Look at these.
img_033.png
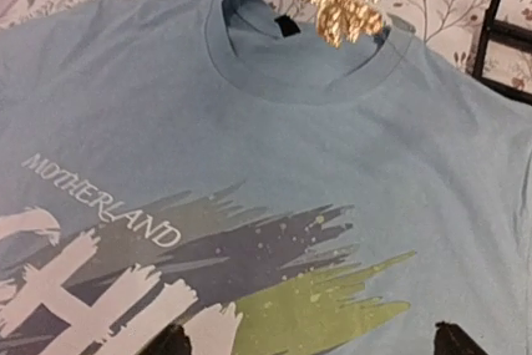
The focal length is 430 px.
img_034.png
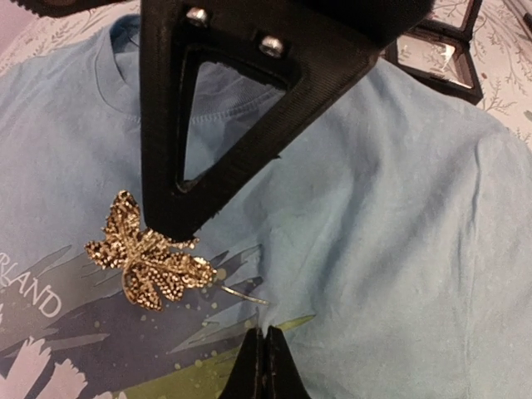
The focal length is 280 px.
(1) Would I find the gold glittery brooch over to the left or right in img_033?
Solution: right
